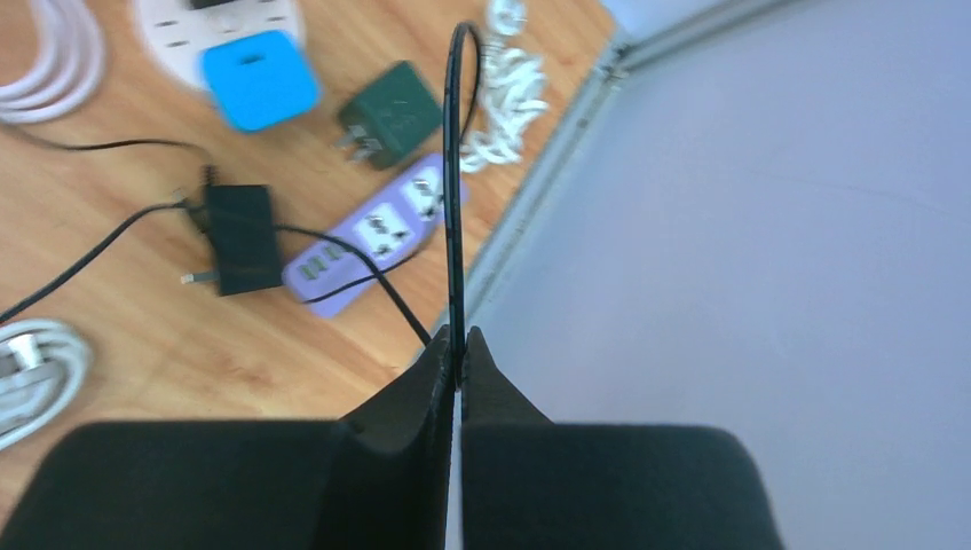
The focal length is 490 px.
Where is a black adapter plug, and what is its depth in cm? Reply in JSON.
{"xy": [237, 229], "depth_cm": 32.7}
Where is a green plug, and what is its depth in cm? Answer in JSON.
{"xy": [389, 117], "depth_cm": 35.7}
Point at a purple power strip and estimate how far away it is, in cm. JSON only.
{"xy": [402, 206], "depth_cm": 38.8}
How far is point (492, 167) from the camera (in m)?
0.466
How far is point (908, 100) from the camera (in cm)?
30.1
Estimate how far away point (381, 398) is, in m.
0.091
